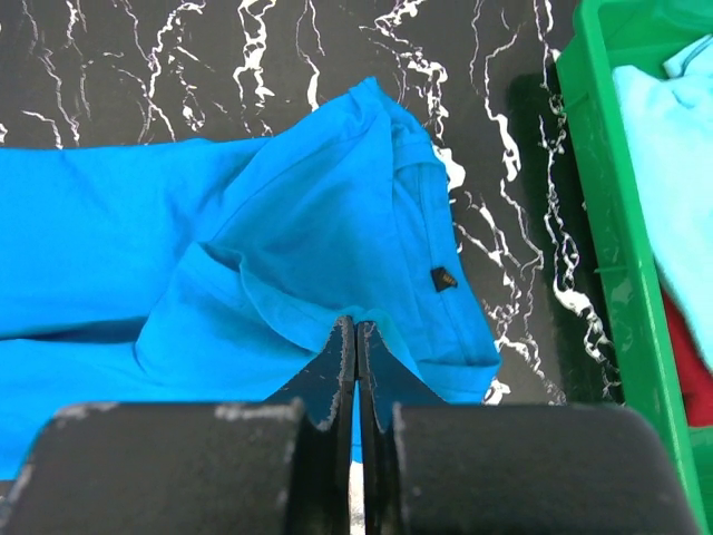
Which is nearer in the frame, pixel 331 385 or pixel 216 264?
pixel 331 385

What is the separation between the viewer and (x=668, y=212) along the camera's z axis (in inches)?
11.34

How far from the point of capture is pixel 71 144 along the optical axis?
30.8 centimetres

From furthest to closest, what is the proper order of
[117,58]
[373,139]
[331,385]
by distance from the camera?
[117,58], [373,139], [331,385]

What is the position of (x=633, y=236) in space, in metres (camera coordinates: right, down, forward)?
(0.173, -0.022, 0.274)

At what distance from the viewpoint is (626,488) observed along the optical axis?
0.100ft

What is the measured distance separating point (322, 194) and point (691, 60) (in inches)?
12.20

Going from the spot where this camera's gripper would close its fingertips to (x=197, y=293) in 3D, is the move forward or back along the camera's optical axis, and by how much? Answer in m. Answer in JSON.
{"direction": "forward", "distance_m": 0.123}

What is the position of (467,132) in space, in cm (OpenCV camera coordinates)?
(8.2, -10.8, 33.6)

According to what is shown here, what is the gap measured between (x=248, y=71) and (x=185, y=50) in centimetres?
4.9

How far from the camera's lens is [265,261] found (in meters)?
0.299

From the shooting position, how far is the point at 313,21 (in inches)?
13.02

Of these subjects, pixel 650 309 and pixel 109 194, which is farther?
pixel 109 194

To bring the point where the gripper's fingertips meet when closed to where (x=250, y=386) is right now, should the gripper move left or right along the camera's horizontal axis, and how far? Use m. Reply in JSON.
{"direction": "left", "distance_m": 0.068}

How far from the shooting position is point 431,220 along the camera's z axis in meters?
0.321

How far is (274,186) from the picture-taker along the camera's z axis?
0.971ft

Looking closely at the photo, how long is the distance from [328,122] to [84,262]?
0.632ft

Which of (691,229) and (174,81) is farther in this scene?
(174,81)

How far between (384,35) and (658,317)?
27.8 cm

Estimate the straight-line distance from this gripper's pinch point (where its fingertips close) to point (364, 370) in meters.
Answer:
0.051

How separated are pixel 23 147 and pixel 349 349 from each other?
0.322 m

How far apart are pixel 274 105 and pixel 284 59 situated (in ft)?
0.120

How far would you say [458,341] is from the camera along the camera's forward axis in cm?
31.3

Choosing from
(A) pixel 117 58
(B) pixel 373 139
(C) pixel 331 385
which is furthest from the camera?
(A) pixel 117 58

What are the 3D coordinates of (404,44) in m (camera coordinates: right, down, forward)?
(0.034, -0.177, 0.336)

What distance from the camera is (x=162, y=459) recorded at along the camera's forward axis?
1.25 inches

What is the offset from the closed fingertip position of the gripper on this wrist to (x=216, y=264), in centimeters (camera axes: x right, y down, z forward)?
(-8.7, -2.4, 12.0)
